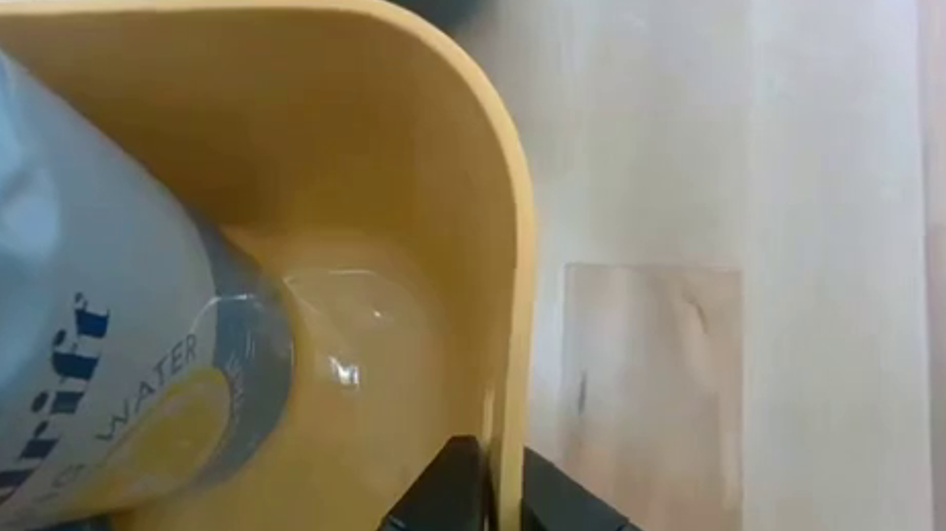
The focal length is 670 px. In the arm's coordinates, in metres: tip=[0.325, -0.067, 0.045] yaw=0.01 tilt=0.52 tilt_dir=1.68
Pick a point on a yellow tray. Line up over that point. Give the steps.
Yellow tray: at (298, 105)
Going straight down, the gripper lands at: (479, 464)
Offset right in the image ≈ -0.031 m
Offset up in the image ≈ 0.061 m
Image right, in the arm's axes = (cos(yaw), sin(yaw)) = (cos(0.01), sin(0.01)) = (1.000, 0.010)
Image up, in the arm's axes = (-sin(yaw), cos(yaw)) = (-0.010, 1.000)
Move = offset right * image right + offset up * image up = -0.031 * (1.000, 0.010) + 0.061 * (-0.010, 1.000) = (-0.032, 0.061) m
Goal = tip + move = (0.325, -0.067) + (-0.032, 0.061) = (0.293, -0.006) m
Distance to move = sqrt((-0.032)^2 + 0.061^2) = 0.069 m
Lined up to begin with (within 0.02 m)? 0.069 >= 0.02, so no
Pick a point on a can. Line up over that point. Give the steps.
Can: at (29, 355)
Going straight down, the gripper lands at: (479, 464)
Offset right in the image ≈ -0.051 m
Offset up in the image ≈ 0.012 m
Image right, in the arm's axes = (cos(yaw), sin(yaw)) = (cos(0.01), sin(0.01)) = (1.000, 0.010)
Image up, in the arm's axes = (-sin(yaw), cos(yaw)) = (-0.010, 1.000)
Move = offset right * image right + offset up * image up = -0.051 * (1.000, 0.010) + 0.012 * (-0.010, 1.000) = (-0.051, 0.011) m
Goal = tip + move = (0.325, -0.067) + (-0.051, 0.011) = (0.274, -0.056) m
Distance to move = sqrt((-0.051)^2 + 0.011^2) = 0.052 m
Lined up to begin with (within 0.02 m)? 0.052 >= 0.02, so no
